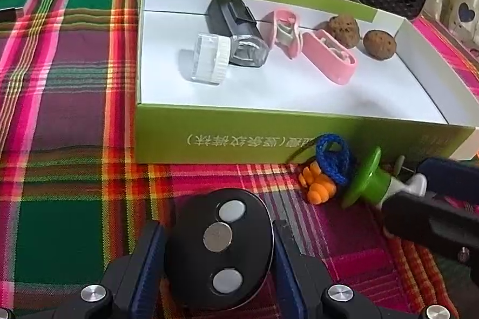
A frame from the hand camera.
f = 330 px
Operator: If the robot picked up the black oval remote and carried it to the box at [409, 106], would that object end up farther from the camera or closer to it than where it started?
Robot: Farther.
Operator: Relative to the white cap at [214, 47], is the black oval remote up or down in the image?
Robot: Down.
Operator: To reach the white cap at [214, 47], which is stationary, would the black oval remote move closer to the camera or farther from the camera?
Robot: Farther.
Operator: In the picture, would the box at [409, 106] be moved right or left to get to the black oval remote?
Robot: Left.
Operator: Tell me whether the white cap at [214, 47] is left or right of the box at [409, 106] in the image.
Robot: Left.
